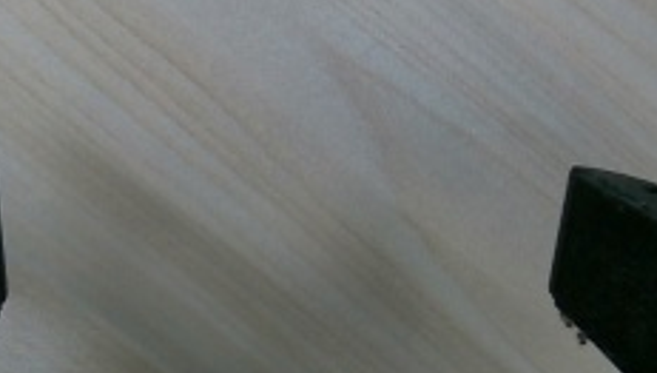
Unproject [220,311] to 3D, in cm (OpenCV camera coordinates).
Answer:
(-2.1, 2.4, 12.0)

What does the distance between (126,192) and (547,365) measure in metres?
0.093

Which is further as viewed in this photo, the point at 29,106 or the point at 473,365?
the point at 473,365

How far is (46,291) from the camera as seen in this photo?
0.111 metres

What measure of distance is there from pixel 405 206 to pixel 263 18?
47 mm

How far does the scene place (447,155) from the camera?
0.432 ft

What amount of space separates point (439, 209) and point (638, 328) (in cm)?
5.1

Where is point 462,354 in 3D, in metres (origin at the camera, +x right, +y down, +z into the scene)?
(0.026, 0.034, 0.133)

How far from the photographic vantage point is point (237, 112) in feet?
0.393

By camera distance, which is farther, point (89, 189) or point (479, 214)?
point (479, 214)

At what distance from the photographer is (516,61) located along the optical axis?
0.135 m

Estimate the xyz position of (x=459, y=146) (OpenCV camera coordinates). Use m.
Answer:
(0.026, -0.008, 0.132)

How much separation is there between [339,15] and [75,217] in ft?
0.215

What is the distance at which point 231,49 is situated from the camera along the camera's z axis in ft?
0.391

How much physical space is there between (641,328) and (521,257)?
2.08 inches

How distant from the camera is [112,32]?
113 millimetres

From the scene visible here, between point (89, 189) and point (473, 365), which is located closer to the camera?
point (89, 189)

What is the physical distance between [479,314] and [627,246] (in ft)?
0.176

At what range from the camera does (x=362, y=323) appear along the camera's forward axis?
0.419 ft

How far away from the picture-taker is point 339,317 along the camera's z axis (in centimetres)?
12.6

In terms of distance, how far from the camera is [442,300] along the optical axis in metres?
0.132
